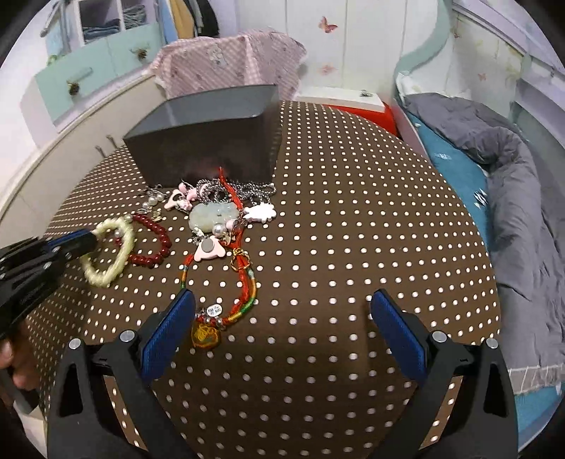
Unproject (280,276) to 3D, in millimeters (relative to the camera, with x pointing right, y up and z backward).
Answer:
(0, -30, -140)

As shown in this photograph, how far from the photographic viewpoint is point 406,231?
155 millimetres

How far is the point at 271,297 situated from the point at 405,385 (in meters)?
0.102

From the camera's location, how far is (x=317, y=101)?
3.834 feet

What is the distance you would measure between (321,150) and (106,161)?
35.1 centimetres

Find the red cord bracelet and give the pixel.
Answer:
[244,282]

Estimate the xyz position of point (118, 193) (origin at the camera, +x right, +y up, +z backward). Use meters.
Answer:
(-0.202, 0.046, -0.212)

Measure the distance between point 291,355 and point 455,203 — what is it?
21.0 cm

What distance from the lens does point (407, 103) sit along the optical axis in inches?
38.23

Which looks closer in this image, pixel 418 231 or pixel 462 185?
pixel 418 231

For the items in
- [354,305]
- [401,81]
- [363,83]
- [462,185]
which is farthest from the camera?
[363,83]

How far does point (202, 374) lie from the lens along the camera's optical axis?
10.1cm

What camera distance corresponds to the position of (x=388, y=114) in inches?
42.60

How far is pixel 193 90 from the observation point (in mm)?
823

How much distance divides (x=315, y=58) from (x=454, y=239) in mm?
1563

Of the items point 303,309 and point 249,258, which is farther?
point 249,258

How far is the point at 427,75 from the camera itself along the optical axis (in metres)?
0.957

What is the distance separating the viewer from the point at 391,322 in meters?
0.083
